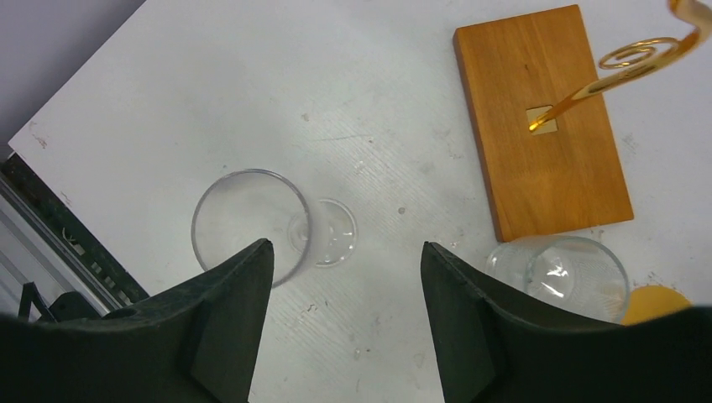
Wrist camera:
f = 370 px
Operator: Who is nearer to the camera, the point at (588, 147) or the point at (584, 96)?
Robot: point at (584, 96)
Operator: please estimate depth for the point at (222, 121)
[centimeters] Round it.
Robot: 38
Operator: Looking at this photo, what's the depth of the point at (473, 287) (centimeters)? Round it.
Robot: 9
Operator: In this picture, how far from the camera is the point at (266, 327) (centimeters)? Round it.
Robot: 36
Operator: does the point at (657, 209) exceed 48 cm in distance from the camera
(Y/N)
Robot: N
Operator: Depth estimate for the point at (44, 171), please. [centimeters] Round it.
Robot: 39
